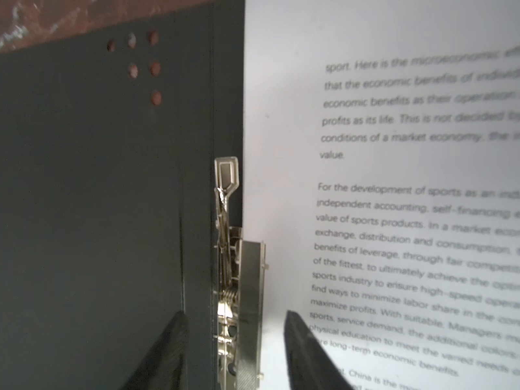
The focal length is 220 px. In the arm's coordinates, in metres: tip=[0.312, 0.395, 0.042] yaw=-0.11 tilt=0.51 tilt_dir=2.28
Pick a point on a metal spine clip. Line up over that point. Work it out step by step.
Metal spine clip: pixel (234, 270)
Going straight down, the gripper lands at: (246, 295)
Error right in the image: about -0.008 m
Error up in the image: about 0.010 m
Image right, in the arm's axes = (cos(yaw), sin(yaw)) = (cos(-0.11), sin(-0.11)) = (0.994, -0.110)
Image up, in the arm's axes = (-sin(yaw), cos(yaw)) = (0.110, 0.994)
Move = error right * image right + error up * image up = -0.008 * (0.994, -0.110) + 0.010 * (0.110, 0.994) = (-0.007, 0.011) m
Goal = tip + move = (0.312, 0.395) + (-0.007, 0.011) = (0.305, 0.406) m
Distance to move = sqrt((-0.007)^2 + 0.011^2) = 0.013 m
Lined up before moving (within 0.02 m)? 0.013 < 0.02, so yes
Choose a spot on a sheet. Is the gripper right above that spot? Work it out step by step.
Sheet: pixel (403, 169)
Going straight down, the gripper lands at: (246, 295)
Error right in the image: about 0.063 m
Error up in the image: about 0.061 m
Image right, in the arm's axes = (cos(yaw), sin(yaw)) = (cos(-0.11), sin(-0.11)) = (0.994, -0.110)
Image up, in the arm's axes = (-sin(yaw), cos(yaw)) = (0.110, 0.994)
Move = error right * image right + error up * image up = 0.063 * (0.994, -0.110) + 0.061 * (0.110, 0.994) = (0.069, 0.054) m
Goal = tip + move = (0.312, 0.395) + (0.069, 0.054) = (0.381, 0.449) m
Distance to move = sqrt(0.069^2 + 0.054^2) = 0.088 m
Lined up (within 0.02 m)? 0.088 >= 0.02, so no
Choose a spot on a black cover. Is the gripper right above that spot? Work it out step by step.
Black cover: pixel (82, 202)
Going straight down, the gripper lands at: (246, 295)
Error right in the image: about -0.117 m
Error up in the image: about 0.038 m
Image right, in the arm's axes = (cos(yaw), sin(yaw)) = (cos(-0.11), sin(-0.11)) = (0.994, -0.110)
Image up, in the arm's axes = (-sin(yaw), cos(yaw)) = (0.110, 0.994)
Move = error right * image right + error up * image up = -0.117 * (0.994, -0.110) + 0.038 * (0.110, 0.994) = (-0.112, 0.051) m
Goal = tip + move = (0.312, 0.395) + (-0.112, 0.051) = (0.200, 0.446) m
Distance to move = sqrt((-0.112)^2 + 0.051^2) = 0.123 m
Lined up (within 0.02 m)? 0.123 >= 0.02, so no
